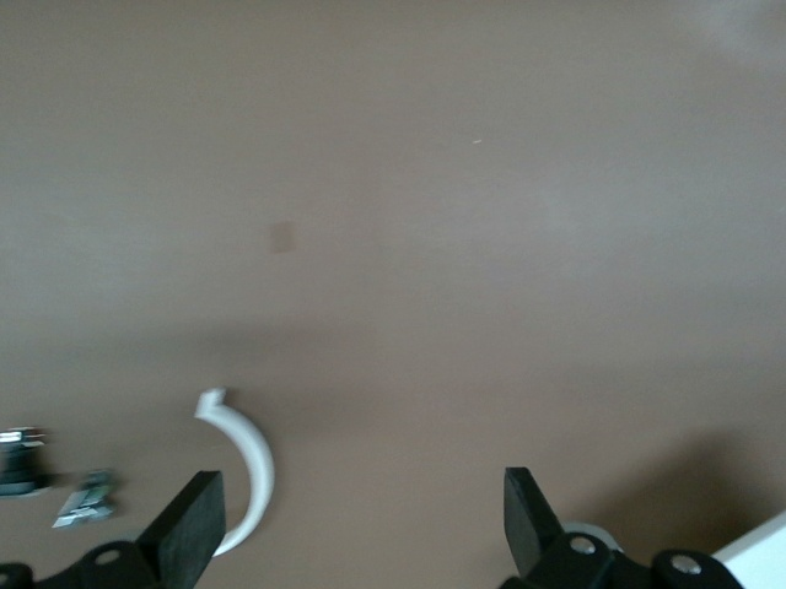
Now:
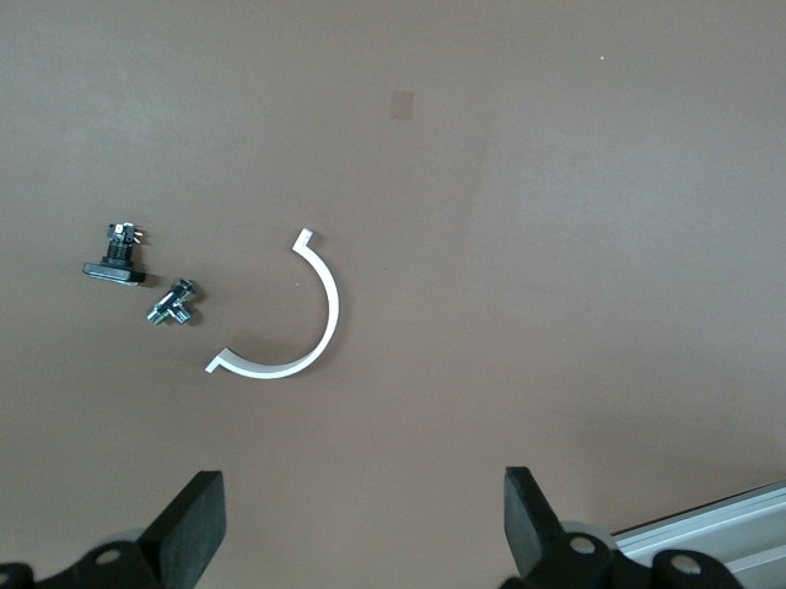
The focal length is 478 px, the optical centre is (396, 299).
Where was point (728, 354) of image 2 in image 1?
[697, 405]
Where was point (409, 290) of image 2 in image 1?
[339, 423]
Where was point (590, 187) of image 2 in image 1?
[500, 271]
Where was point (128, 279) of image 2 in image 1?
[28, 490]
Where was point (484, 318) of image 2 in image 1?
[426, 433]
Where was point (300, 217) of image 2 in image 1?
[202, 377]
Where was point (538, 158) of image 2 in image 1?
[438, 255]
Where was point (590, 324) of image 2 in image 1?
[541, 412]
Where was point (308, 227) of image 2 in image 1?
[214, 384]
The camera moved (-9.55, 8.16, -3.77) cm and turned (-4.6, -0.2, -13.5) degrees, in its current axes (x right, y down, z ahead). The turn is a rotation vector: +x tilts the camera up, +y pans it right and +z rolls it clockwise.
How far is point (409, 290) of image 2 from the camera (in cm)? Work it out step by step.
Match in image 1: (339, 423)
Lens distortion: small
Corrected for the turn = (339, 423) rotated by (4.6, 0.2, 13.5) degrees = (319, 367)
Shift in x = 319 - 409 = -90 px
Pixels from centre = 319 - 396 = -77 px
Depth = (focal length * move right - pixels from centre * move ahead) / shift = (478 * (-9.55) - (-77) * (-3.77)) / (-90) = (-4564.9 - 290.29) / (-90) = -4855.19 / (-90) = 53.9 cm
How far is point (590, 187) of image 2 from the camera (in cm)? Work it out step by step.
Match in image 1: (500, 271)
Lens distortion: small
Corrected for the turn = (500, 271) rotated by (4.6, 0.2, 13.5) degrees = (511, 258)
Shift in x = 511 - 590 = -79 px
Pixels from centre = 511 - 396 = 115 px
Depth = (focal length * move right - pixels from centre * move ahead) / shift = (478 * (-9.55) - 115 * (-3.77)) / (-79) = (-4564.9 - (-433.55)) / (-79) = -4131.35 / (-79) = 52.3 cm
